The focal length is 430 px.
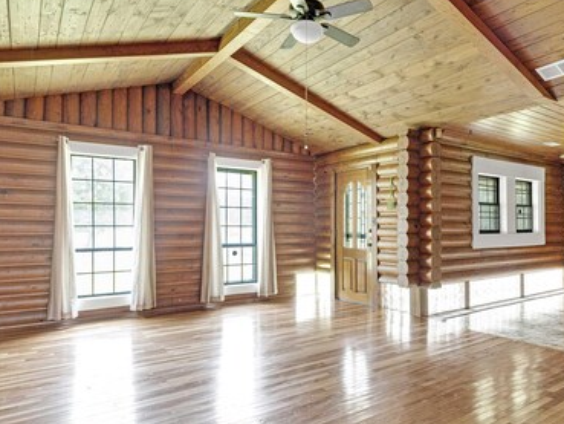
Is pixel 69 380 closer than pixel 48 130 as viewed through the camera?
Yes

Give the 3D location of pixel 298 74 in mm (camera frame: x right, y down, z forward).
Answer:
(273, -1844, 5965)

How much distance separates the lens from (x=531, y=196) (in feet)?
27.2

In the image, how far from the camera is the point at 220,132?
7.87 m

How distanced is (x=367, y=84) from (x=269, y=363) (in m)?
3.63

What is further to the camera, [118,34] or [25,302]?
[25,302]

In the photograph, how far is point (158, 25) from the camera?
16.3 ft

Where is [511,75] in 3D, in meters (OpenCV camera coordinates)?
(2.35, -1.40, 4.13)

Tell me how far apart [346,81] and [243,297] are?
4.26 metres

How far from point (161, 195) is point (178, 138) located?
0.96 metres

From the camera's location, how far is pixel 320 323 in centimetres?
608

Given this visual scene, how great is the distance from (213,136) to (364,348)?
15.2 ft

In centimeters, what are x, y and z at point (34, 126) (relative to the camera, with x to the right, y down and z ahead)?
(-326, -114, 667)

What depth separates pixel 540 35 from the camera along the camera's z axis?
3667mm

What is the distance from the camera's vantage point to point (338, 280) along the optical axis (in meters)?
8.08

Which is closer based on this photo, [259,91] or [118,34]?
[118,34]

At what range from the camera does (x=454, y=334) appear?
5.20 m

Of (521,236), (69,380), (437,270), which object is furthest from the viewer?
(521,236)

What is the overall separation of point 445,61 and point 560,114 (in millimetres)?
2095

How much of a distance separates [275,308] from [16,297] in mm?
3516

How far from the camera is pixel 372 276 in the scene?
283 inches

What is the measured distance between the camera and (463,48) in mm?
4243

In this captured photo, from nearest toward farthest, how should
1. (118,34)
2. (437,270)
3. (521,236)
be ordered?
(118,34), (437,270), (521,236)
